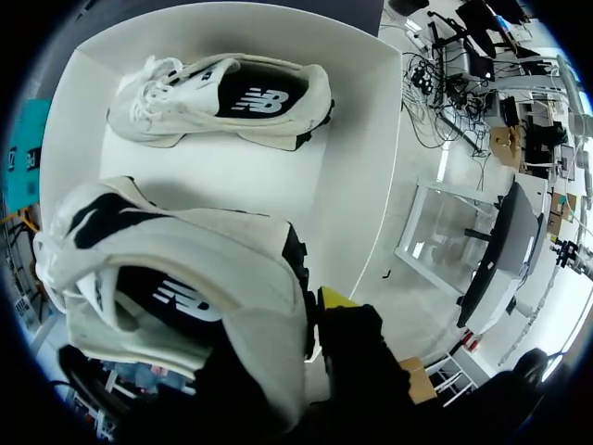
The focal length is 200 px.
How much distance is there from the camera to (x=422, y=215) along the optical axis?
46.30 inches

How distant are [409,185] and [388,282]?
747 millimetres

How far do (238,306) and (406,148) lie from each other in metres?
1.325

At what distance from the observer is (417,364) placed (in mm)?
1803

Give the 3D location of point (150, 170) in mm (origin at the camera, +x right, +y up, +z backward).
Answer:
(-212, 68, -210)

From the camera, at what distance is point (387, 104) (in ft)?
0.405

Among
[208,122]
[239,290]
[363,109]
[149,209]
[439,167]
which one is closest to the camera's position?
[239,290]

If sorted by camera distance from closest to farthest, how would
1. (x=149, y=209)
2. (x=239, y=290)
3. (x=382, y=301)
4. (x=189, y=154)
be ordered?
(x=239, y=290), (x=149, y=209), (x=189, y=154), (x=382, y=301)

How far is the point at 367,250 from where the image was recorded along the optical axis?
0.140 meters

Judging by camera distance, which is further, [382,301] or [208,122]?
[382,301]

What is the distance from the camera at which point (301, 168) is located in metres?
0.248

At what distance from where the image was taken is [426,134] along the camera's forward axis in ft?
3.510

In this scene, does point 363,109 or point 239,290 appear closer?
point 239,290

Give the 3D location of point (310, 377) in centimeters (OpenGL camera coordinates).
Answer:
(11.3, -177.3, -163.7)

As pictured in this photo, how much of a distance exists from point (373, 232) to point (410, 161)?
1.246 meters

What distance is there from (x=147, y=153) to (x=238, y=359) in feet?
0.930

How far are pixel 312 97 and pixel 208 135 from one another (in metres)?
0.156

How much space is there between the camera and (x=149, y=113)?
0.400 feet

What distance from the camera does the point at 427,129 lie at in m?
1.058

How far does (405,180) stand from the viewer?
3.740ft

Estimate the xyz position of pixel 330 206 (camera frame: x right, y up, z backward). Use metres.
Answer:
(0.032, 0.013, -0.210)

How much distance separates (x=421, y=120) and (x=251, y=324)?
4.817 ft

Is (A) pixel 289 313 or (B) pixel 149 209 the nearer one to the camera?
(A) pixel 289 313
